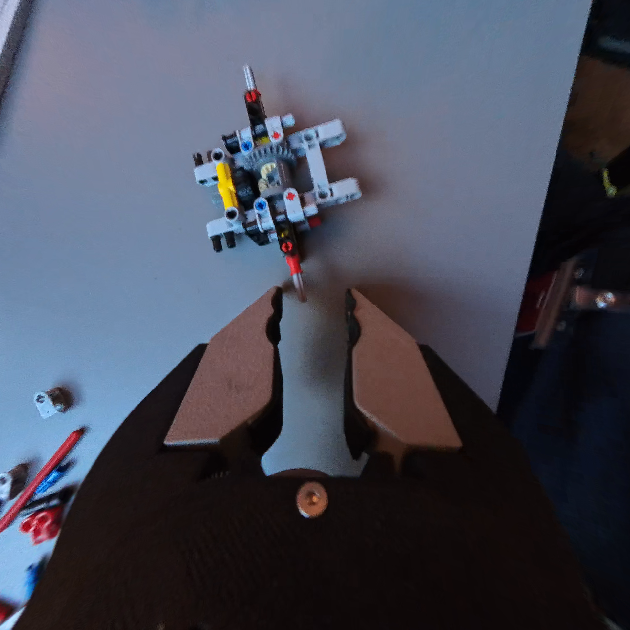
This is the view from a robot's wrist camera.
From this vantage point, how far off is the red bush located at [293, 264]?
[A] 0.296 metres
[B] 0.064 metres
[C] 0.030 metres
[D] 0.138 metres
D
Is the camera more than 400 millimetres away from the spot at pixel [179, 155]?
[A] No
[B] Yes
A
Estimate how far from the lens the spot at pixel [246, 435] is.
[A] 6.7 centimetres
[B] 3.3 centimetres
A
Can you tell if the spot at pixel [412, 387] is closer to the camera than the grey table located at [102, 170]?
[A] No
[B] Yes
B
